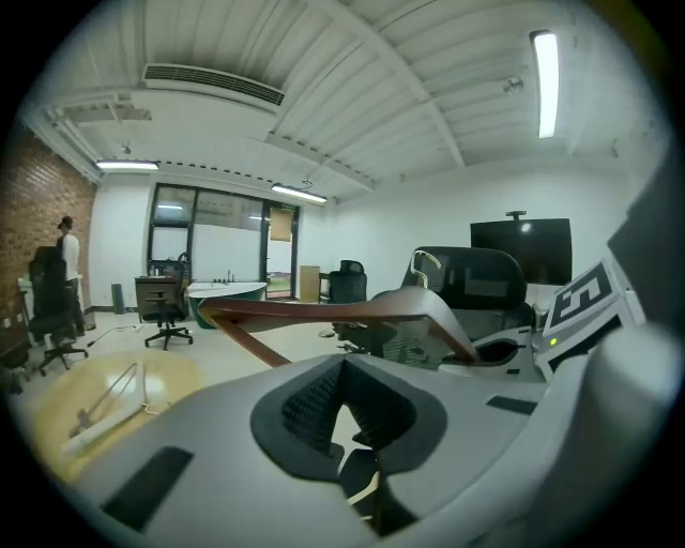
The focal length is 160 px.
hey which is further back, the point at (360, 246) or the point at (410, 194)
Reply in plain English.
Comparing how far the point at (360, 246) and the point at (410, 194) are from the camera, the farther is the point at (360, 246).
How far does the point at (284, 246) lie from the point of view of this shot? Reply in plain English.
The z-distance from the camera to the point at (284, 246) is 6.03 m.
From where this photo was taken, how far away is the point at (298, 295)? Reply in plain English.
From where the picture was taken, the point at (298, 295) is about 6.36 m away.
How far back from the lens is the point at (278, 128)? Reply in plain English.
The depth at the point at (278, 128) is 2.45 m.
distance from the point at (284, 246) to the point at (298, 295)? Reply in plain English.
Measured point to point, the point at (284, 246) and the point at (298, 295) are 2.02 m apart.
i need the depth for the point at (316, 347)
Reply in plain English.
The point at (316, 347) sits 2.82 m from the camera.
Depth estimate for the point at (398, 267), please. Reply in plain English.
In this image, the depth of the point at (398, 267) is roughly 4.23 m.
